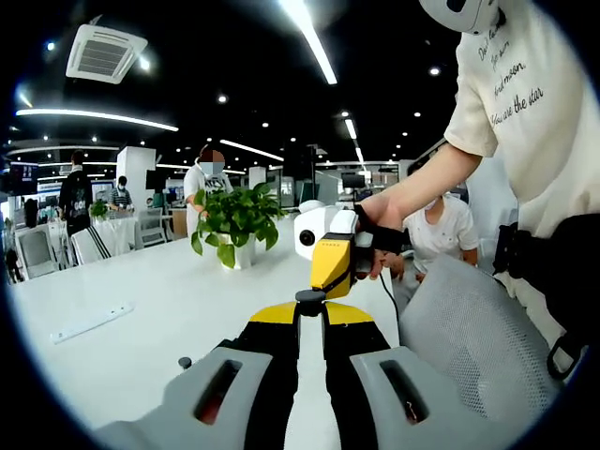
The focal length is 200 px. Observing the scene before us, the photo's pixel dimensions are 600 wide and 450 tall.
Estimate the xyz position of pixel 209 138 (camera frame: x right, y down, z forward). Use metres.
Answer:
(-2.662, -2.120, 4.601)

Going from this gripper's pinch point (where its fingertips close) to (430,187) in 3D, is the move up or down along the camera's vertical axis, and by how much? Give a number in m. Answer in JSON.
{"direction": "up", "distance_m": 0.104}

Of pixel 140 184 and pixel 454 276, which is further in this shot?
pixel 140 184

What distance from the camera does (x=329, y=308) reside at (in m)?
0.101

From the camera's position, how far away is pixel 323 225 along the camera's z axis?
242mm

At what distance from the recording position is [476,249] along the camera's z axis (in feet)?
2.474

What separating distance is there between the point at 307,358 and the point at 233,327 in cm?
17.0

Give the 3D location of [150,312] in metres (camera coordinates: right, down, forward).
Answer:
(-0.386, 0.237, 0.326)

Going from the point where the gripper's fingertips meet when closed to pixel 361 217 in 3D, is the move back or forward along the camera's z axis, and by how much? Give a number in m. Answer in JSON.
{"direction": "forward", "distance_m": 0.114}

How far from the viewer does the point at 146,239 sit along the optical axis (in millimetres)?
2061

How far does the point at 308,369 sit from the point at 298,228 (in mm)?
225

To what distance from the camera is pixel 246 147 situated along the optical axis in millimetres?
5104

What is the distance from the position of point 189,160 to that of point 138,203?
223.2 centimetres

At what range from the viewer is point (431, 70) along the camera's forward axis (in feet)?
6.722

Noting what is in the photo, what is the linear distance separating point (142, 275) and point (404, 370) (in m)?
0.821

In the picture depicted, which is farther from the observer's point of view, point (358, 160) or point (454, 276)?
point (358, 160)

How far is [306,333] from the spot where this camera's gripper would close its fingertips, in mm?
280

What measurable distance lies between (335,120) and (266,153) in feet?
7.176

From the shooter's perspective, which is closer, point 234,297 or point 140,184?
point 234,297

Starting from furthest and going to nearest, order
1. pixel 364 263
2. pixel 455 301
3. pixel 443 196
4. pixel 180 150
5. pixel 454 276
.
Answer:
pixel 180 150
pixel 443 196
pixel 454 276
pixel 455 301
pixel 364 263

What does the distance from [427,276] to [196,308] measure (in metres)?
0.525

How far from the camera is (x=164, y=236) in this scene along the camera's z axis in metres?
2.427

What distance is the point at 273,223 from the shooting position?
702 millimetres

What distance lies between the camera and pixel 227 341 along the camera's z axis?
0.913ft

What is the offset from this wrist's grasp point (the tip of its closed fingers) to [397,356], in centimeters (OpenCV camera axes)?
(2.8, -0.9, -6.5)

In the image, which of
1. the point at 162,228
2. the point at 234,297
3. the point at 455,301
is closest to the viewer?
the point at 455,301

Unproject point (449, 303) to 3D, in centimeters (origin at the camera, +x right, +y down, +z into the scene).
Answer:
(22.3, 13.7, 23.0)
